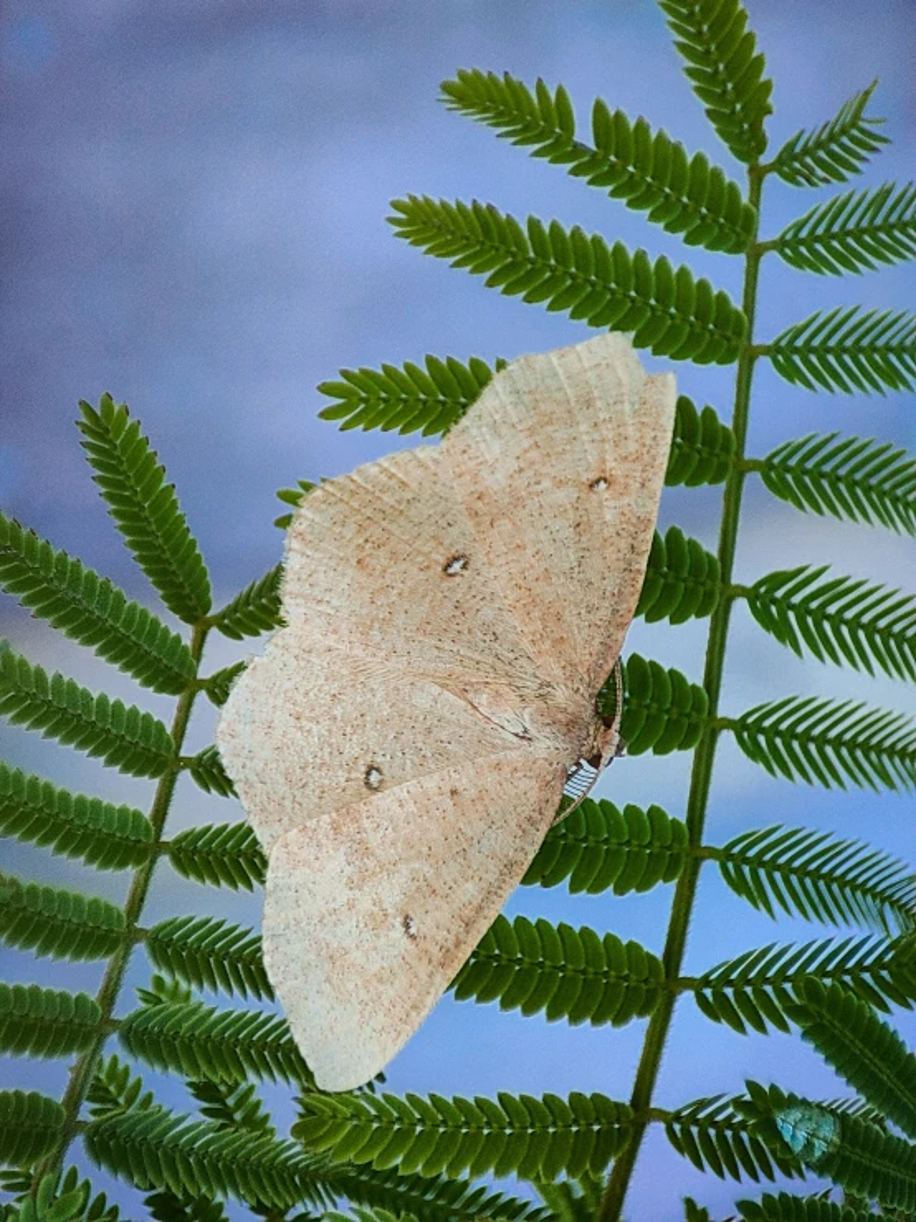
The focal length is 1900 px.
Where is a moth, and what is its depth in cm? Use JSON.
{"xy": [437, 690], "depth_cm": 7.3}
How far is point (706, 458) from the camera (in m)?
0.073
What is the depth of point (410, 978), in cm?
6.7
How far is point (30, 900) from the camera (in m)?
0.073
